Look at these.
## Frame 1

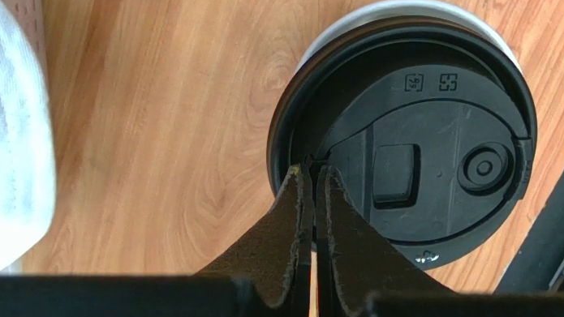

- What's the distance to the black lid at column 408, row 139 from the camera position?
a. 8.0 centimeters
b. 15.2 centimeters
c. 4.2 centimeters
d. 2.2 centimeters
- b
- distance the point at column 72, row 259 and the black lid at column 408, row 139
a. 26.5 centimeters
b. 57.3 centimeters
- a
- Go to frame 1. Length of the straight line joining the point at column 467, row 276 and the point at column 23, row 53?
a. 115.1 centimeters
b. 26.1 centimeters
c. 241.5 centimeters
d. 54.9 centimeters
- b
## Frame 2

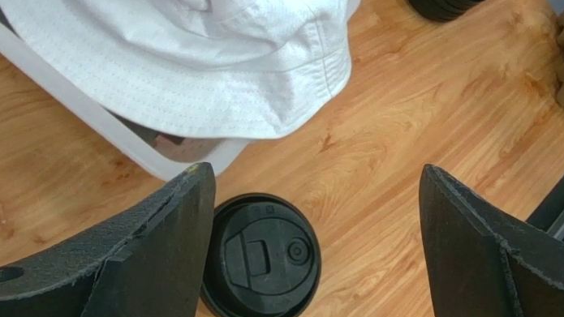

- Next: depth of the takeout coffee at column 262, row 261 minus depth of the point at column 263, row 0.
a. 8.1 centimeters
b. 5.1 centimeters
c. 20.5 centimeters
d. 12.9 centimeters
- b
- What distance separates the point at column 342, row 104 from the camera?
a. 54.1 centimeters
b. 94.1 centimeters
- a
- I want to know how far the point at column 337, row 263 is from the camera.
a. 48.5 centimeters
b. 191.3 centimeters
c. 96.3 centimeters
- a
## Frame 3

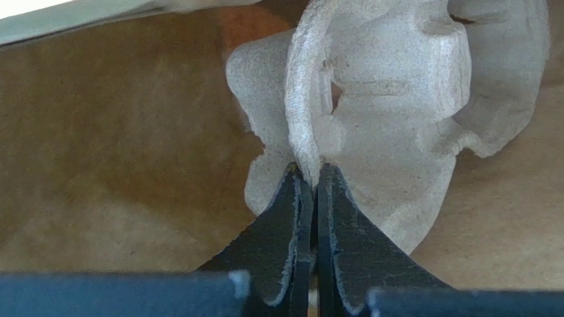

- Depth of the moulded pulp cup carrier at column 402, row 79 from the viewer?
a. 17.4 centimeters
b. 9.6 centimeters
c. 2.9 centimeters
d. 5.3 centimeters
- a
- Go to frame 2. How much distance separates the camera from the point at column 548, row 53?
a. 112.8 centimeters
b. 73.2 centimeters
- b
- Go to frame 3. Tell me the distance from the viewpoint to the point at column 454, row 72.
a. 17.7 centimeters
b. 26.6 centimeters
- a
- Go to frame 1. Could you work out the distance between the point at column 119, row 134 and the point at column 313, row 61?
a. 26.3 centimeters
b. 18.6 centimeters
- b
